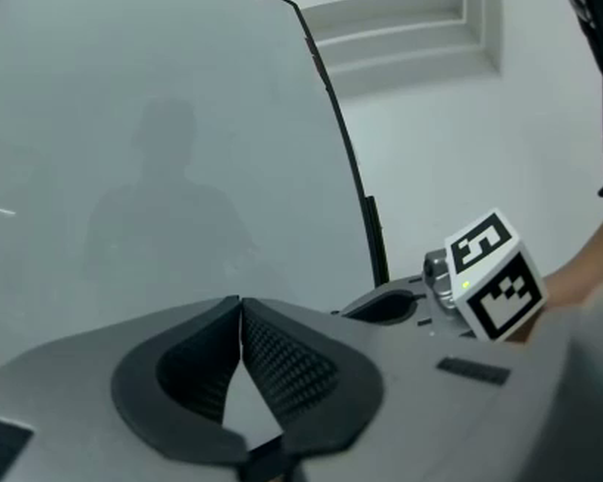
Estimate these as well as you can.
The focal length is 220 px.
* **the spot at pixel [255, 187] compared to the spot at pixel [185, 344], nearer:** spot at pixel [185, 344]
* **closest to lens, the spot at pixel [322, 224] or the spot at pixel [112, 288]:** spot at pixel [112, 288]
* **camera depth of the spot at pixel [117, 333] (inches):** 2
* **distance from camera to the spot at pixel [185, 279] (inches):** 8
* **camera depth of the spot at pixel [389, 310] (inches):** 10
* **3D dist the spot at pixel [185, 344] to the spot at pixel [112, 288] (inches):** 6
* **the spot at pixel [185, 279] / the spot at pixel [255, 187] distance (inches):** 5
